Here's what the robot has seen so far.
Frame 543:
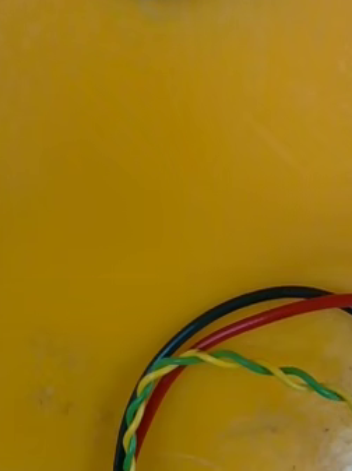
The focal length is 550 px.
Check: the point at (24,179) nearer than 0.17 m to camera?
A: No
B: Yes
B: Yes

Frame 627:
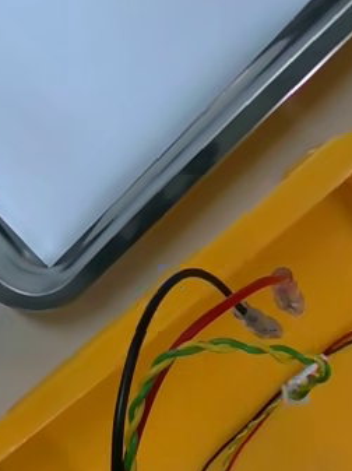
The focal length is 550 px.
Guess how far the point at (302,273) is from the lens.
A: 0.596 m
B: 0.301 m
B: 0.301 m

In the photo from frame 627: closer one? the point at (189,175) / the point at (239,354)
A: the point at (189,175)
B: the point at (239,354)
A: the point at (189,175)

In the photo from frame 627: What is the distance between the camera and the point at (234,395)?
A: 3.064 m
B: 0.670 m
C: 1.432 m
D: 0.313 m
D: 0.313 m

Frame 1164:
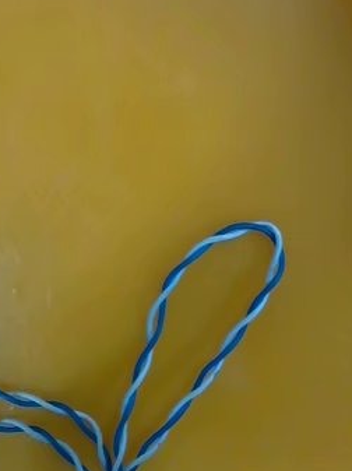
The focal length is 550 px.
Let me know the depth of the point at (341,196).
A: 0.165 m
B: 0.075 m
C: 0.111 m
C: 0.111 m

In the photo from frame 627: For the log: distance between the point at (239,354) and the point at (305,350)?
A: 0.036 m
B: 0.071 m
A: 0.036 m

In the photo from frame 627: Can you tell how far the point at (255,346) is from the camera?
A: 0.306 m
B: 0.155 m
A: 0.306 m

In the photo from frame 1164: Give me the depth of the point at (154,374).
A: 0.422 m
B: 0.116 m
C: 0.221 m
B: 0.116 m

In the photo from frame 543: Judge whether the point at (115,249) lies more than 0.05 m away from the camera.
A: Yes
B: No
A: Yes

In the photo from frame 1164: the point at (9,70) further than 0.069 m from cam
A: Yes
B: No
A: Yes

